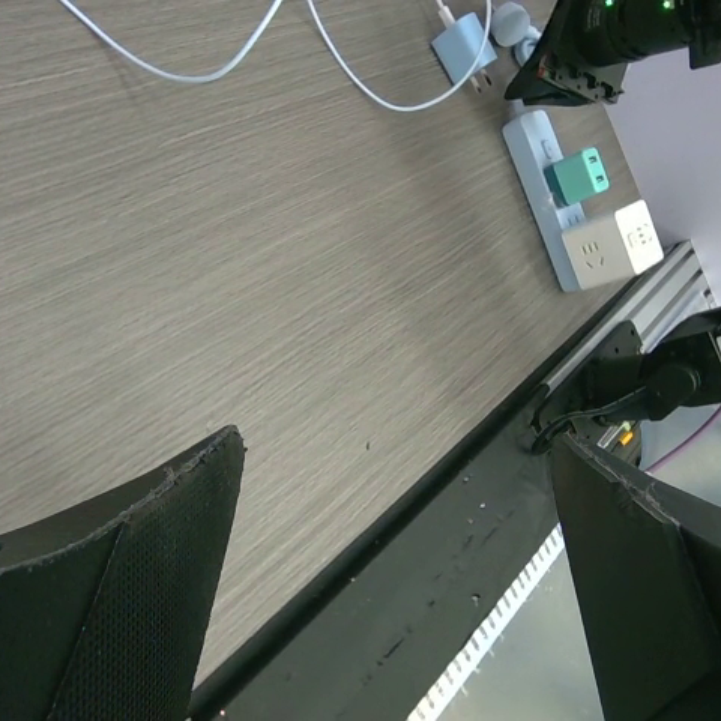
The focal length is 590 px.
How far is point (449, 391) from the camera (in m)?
0.476
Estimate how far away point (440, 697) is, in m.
0.427
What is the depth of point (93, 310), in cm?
32.1
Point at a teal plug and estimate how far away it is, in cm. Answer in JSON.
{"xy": [574, 179], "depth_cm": 54.4}
